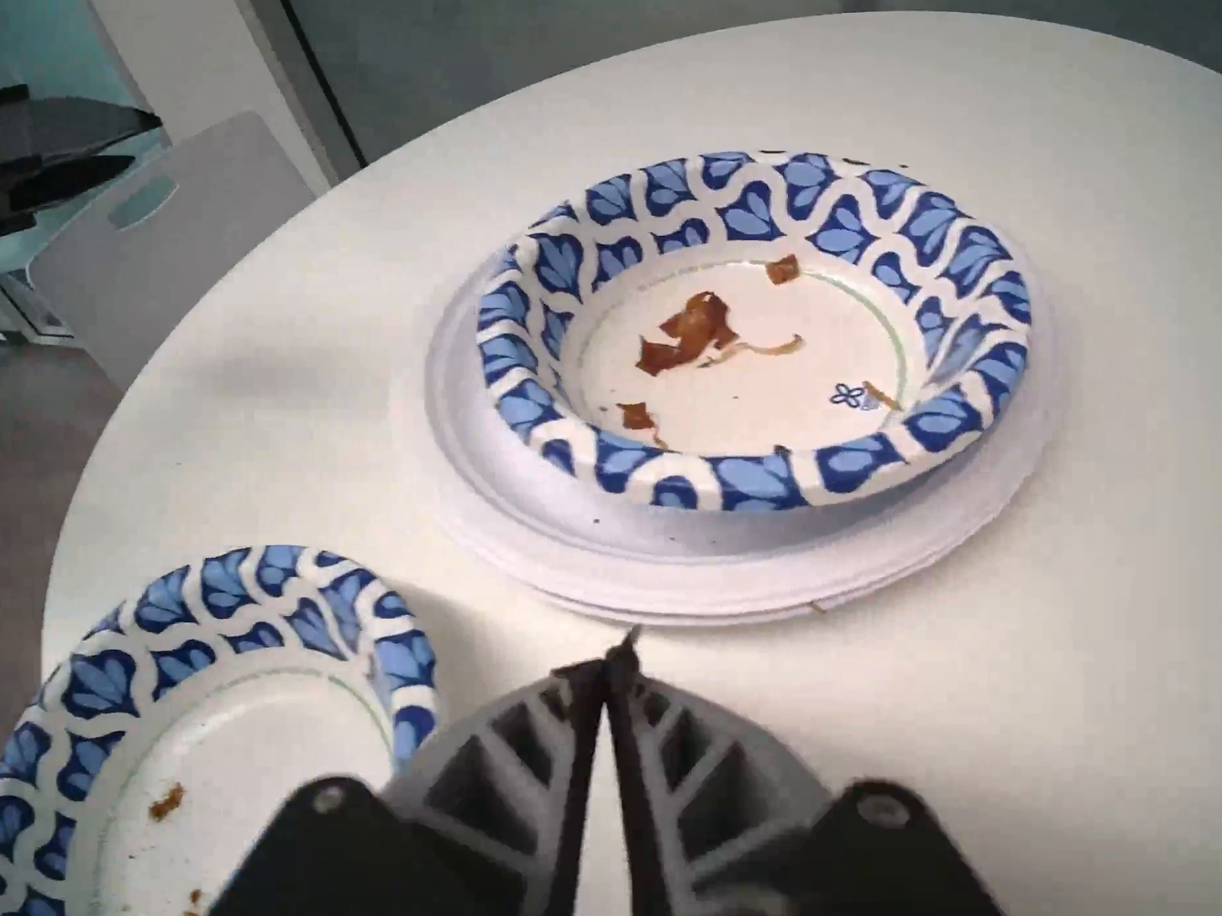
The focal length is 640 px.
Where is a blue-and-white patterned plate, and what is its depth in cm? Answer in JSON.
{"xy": [264, 669], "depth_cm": 22.5}
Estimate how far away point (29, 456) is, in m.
2.173
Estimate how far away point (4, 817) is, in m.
0.171
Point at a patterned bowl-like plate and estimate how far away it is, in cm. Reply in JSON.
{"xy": [719, 331], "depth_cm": 25.5}
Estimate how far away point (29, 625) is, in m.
1.549
